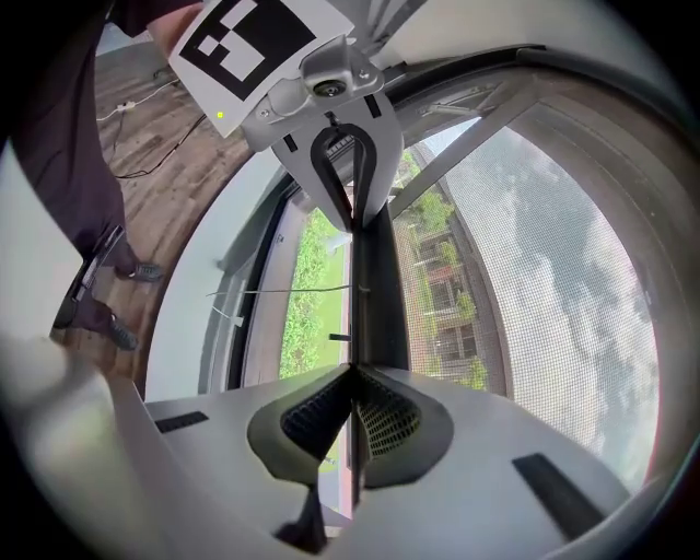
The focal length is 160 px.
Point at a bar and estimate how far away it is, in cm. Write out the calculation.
Pixel: (381, 294)
Endpoints: (353, 286), (400, 286)
Size in pixels = 400 − 353 = 47 px
Actual size ≈ 3.9 cm
Depth = focal length × actual size ÷ size in pixels = 160 × 3.9 ÷ 47 = 13.3 cm
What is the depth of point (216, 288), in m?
0.865
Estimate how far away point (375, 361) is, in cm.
11.4
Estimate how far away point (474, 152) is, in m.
0.301
